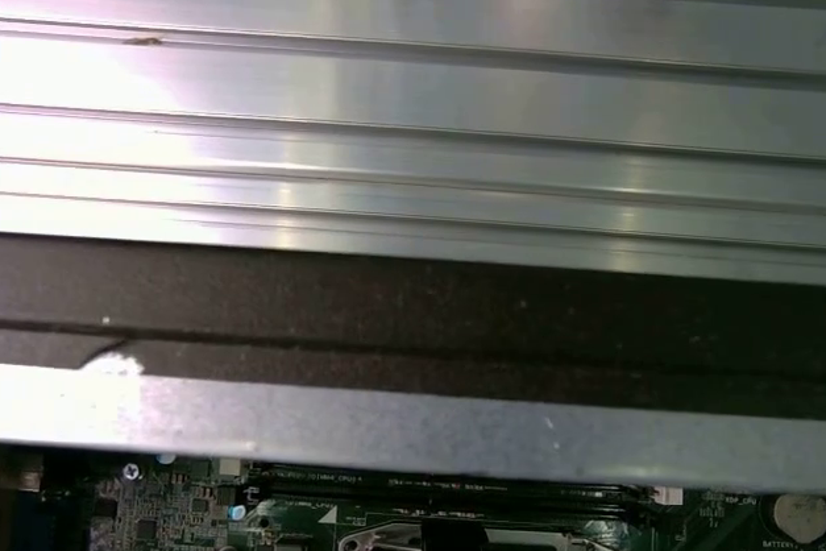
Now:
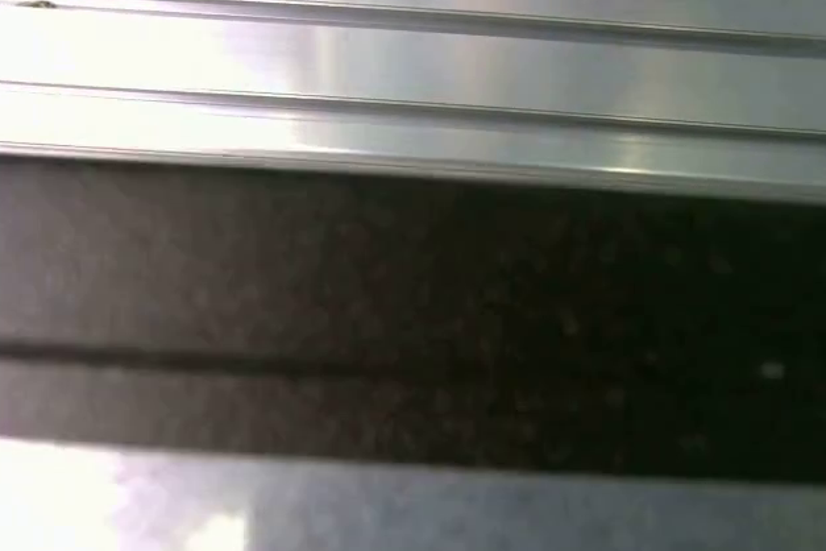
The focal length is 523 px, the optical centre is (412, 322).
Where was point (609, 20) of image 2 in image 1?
[627, 57]
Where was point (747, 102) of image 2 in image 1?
[749, 129]
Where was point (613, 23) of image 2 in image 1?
[630, 59]
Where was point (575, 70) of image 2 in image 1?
[597, 101]
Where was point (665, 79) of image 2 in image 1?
[677, 109]
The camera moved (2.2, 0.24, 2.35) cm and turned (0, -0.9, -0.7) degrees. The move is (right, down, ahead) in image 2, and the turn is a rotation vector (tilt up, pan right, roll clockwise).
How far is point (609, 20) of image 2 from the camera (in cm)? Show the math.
In image 1: (627, 57)
Lens distortion: small
Without the rotation = (627, 57) rotated by (0, 0.9, 0.7) degrees = (640, 58)
Parallax in y = 58 - 20 = 38 px
Pixels from centre = 58 - 322 = -264 px
Depth = (focal length * move down - pixels from centre * move ahead) / parallax = (523 * 0.24 - (-264) * 2.35) / 38 = (125.52 - (-620.4)) / 38 = 745.92 / 38 = 19.6 cm
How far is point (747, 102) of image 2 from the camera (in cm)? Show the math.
In image 1: (749, 129)
Lens distortion: small
Without the rotation = (749, 129) rotated by (0, 0.9, 0.7) degrees = (763, 131)
Parallax in y = 131 - 102 = 29 px
Pixels from centre = 131 - 322 = -191 px
Depth = (focal length * move down - pixels from centre * move ahead) / parallax = (523 * 0.24 - (-191) * 2.35) / 29 = (125.52 - (-448.85)) / 29 = 574.37 / 29 = 19.8 cm
